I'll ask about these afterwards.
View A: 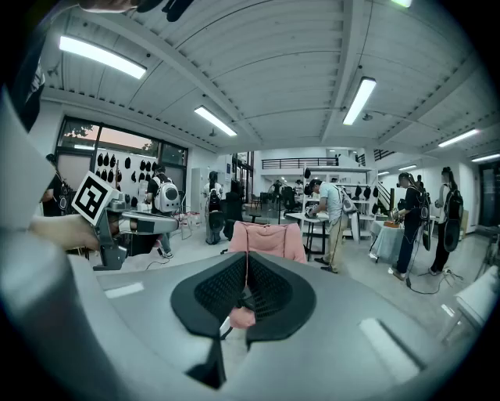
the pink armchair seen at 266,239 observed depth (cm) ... 106
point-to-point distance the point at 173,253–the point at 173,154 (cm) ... 282
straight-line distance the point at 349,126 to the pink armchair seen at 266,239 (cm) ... 351
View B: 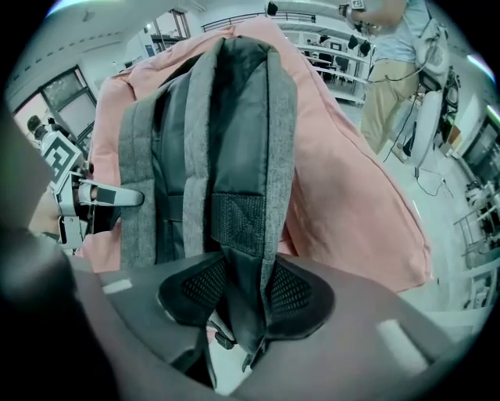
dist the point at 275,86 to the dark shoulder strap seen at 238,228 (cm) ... 12
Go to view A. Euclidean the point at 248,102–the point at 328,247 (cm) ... 300
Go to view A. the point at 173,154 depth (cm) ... 314
